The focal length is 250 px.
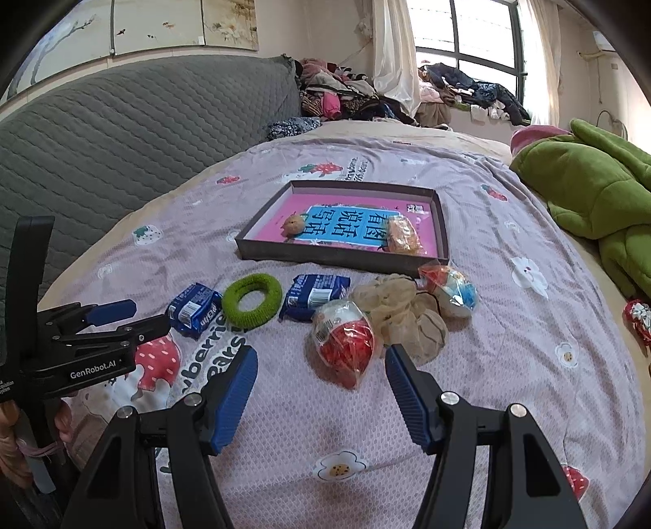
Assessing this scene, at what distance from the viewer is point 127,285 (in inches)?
13.00

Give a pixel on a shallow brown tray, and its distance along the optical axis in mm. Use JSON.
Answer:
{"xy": [337, 254], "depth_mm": 320}

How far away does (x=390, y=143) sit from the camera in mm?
780

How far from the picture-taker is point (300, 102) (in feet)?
4.851

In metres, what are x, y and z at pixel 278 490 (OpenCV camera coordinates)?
(-0.033, 0.151, 0.134)

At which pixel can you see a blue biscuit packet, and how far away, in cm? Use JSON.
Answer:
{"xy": [194, 310], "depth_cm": 26.4}

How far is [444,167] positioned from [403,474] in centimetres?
71.9

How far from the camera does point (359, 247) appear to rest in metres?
0.358

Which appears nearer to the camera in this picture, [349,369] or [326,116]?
[349,369]

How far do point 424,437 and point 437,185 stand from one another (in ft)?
1.887

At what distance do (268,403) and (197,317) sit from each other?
0.137m

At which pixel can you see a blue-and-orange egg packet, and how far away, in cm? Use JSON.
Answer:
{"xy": [452, 291], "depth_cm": 23.0}

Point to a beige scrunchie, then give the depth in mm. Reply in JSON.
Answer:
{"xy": [401, 313], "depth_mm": 204}

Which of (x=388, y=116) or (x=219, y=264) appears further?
(x=388, y=116)

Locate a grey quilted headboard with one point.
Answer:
(121,142)

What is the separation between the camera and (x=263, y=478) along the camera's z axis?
0.462 feet

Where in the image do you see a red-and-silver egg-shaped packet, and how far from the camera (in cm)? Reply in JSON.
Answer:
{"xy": [346, 346], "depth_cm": 18.3}

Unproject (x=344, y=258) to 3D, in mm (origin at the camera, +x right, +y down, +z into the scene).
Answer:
(27, -34, 320)

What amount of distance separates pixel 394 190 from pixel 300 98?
5.284ft

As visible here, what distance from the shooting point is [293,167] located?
25.48 inches

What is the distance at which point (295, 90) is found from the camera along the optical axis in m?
1.378

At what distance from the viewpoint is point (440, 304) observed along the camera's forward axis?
0.238 meters

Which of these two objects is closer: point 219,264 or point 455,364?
point 455,364
